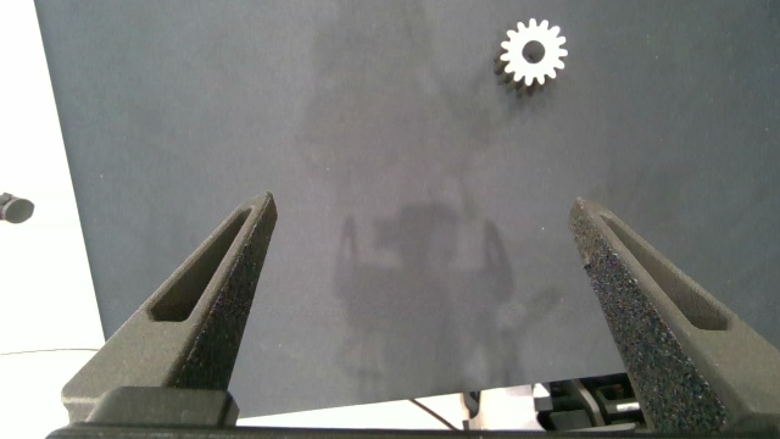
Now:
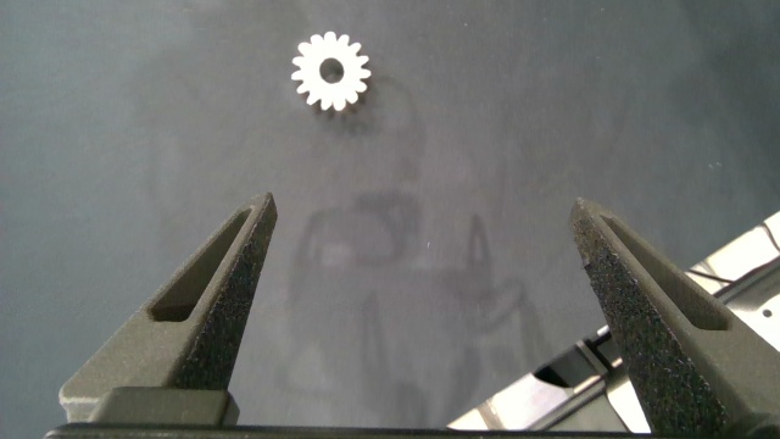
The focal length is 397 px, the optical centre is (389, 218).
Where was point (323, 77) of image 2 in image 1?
[523, 55]
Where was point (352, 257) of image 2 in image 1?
[476, 211]
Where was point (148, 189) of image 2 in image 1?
[343, 90]
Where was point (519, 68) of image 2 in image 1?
[688, 112]
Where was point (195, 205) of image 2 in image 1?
[373, 117]
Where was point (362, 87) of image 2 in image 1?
[552, 74]
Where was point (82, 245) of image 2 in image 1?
[277, 113]
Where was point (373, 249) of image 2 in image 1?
[496, 212]
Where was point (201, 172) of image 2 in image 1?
[389, 94]
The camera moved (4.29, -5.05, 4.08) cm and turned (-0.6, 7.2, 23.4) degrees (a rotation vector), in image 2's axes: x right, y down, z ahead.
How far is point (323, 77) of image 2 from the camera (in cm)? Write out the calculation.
Same point in image 1: (523, 55)
Lens distortion: small
Corrected for the turn = (523, 55) rotated by (0.6, -7.2, -23.4) degrees = (397, 25)
Shift in x = 397 - 323 = 74 px
Pixels from centre = 397 - 389 = 8 px
Depth = (focal length * move right - pixels from centre * move ahead) / shift = (397 * 4.29 - 8 * 4.08) / 74 = (1703.13 - 32.64) / 74 = 1670.49 / 74 = 22.6 cm
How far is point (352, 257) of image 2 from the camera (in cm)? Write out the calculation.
Same point in image 1: (476, 211)
Lens distortion: small
Corrected for the turn = (476, 211) rotated by (0.6, -7.2, -23.4) degrees = (416, 184)
Shift in y = 184 - 257 = -73 px
Pixels from centre = 184 - 218 = -34 px
Depth = (focal length * move down - pixels from centre * move ahead) / shift = (397 * (-5.05) - (-34) * 4.08) / (-73) = (-2004.85 - (-138.72)) / (-73) = -1866.13 / (-73) = 25.6 cm
